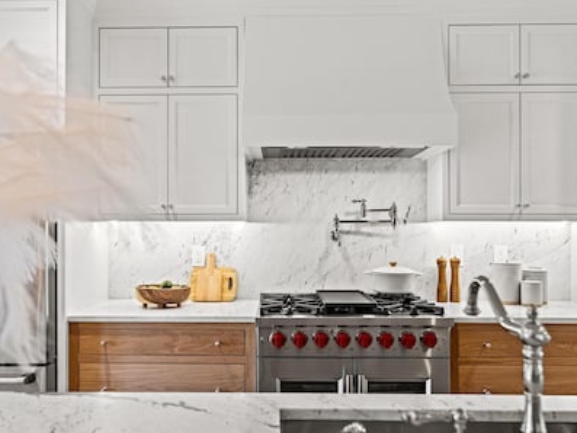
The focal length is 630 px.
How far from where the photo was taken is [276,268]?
3.80 meters

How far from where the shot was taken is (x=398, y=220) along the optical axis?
12.5 ft

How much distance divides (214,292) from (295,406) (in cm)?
224

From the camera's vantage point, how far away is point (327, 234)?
3821 millimetres

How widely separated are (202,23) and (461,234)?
191cm

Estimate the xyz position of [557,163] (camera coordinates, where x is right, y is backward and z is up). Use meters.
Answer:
(1.45, -3.47, 0.28)

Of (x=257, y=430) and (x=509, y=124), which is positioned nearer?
(x=257, y=430)

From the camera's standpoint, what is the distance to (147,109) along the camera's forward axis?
11.2 feet

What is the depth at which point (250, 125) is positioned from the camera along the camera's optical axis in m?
3.20

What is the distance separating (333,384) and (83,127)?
2.53 metres

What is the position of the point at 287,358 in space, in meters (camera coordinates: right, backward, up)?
(-0.01, -3.02, -0.68)

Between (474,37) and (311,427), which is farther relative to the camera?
(474,37)

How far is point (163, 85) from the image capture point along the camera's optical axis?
136 inches

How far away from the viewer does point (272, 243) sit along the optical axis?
381cm

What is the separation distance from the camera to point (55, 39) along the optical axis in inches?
120

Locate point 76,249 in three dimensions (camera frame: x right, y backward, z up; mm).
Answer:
(-1083, -3203, -167)

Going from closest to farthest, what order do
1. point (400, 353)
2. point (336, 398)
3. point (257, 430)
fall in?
point (257, 430) < point (336, 398) < point (400, 353)

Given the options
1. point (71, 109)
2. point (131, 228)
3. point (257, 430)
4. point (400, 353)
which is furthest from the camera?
point (131, 228)

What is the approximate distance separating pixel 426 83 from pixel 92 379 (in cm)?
226

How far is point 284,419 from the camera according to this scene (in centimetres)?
137

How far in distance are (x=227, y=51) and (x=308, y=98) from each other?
1.79 ft

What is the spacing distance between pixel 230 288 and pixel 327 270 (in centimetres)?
60

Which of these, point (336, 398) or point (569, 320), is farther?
point (569, 320)
